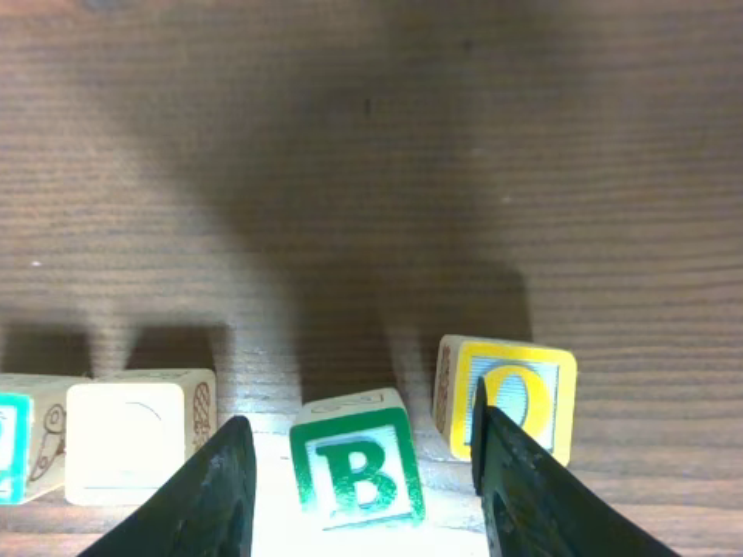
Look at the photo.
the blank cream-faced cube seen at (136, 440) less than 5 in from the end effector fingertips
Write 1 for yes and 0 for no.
1
